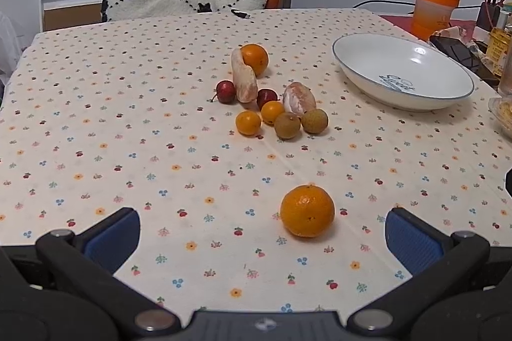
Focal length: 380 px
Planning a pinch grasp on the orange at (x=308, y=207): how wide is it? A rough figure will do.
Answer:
4cm
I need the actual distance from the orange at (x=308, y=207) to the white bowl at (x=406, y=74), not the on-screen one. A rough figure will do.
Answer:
36cm
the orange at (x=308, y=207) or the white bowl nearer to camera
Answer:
the orange
